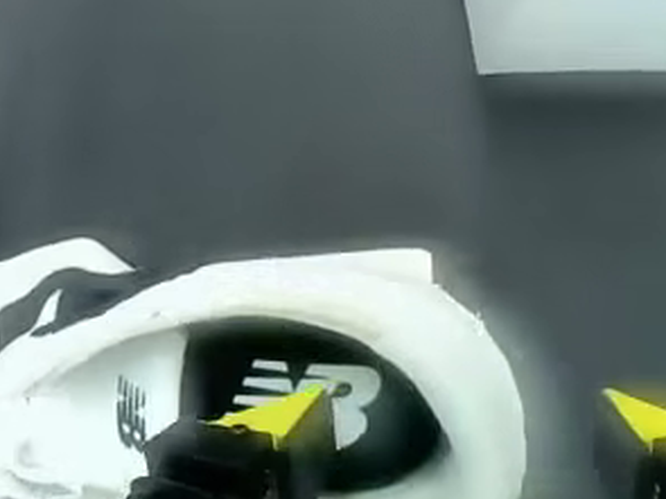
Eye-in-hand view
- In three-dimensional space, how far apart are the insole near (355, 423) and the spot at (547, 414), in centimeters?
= 9.7
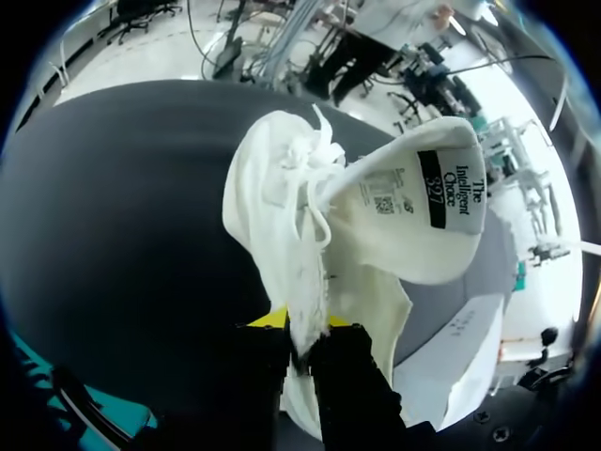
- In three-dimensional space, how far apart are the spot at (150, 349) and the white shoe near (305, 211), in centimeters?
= 17.4
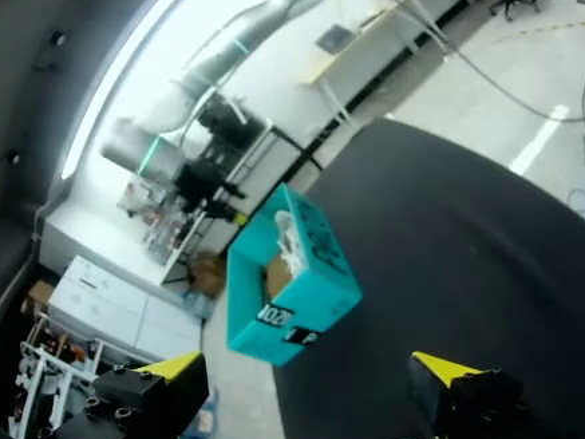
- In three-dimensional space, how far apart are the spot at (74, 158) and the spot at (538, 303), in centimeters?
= 376.3
